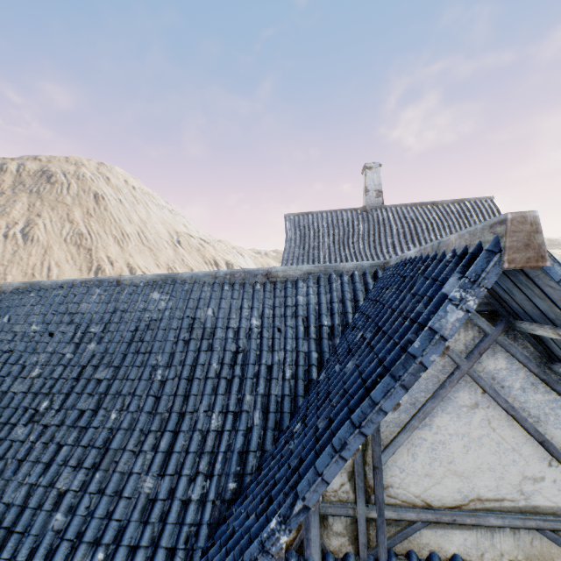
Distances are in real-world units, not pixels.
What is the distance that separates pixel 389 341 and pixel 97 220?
76859 millimetres

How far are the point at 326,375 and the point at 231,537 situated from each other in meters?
1.69

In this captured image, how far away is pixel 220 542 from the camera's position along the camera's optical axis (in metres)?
2.46

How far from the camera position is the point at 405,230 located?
13109 millimetres

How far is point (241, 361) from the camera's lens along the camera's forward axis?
3998 mm

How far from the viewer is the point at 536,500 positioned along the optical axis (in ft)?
7.71

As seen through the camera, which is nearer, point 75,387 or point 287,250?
point 75,387

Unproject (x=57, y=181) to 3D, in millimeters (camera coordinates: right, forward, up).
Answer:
(-55225, 69438, 24629)

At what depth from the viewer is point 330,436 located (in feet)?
6.47

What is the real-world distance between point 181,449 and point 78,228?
70.6 meters

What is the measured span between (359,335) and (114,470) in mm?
3279

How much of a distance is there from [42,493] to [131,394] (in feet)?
4.24

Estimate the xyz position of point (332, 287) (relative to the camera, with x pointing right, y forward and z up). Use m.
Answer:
(0.85, 4.56, -0.11)

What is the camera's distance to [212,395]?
12.4 feet

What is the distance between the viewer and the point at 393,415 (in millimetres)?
2525

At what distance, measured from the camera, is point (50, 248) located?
52531 millimetres

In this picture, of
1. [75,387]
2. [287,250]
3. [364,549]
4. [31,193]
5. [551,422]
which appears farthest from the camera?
[31,193]

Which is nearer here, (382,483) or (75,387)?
(382,483)

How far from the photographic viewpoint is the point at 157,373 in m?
4.07

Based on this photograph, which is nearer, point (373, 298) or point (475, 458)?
point (475, 458)

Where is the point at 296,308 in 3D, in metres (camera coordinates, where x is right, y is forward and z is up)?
(0.26, 4.43, -0.44)

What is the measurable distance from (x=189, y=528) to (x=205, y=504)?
8.9 inches

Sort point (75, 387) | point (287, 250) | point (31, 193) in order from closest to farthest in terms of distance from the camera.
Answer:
1. point (75, 387)
2. point (287, 250)
3. point (31, 193)
